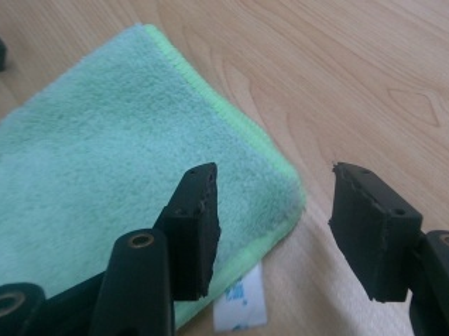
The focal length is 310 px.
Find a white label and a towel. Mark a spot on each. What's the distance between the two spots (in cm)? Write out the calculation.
White label: at (240, 302), depth ≈ 12.2 cm
Towel: at (91, 184), depth ≈ 13.1 cm
Gap in the image plane ≈ 7.9 cm
Depth gap = 13.1 - 12.2 = 0.9 cm
Straight-line distance = √(gap in the image plane² + depth gap²) = √(7.9² + 0.9²) = 8.0 cm
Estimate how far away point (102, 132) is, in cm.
15.0
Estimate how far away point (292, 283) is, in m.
0.124
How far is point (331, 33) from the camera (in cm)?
18.4
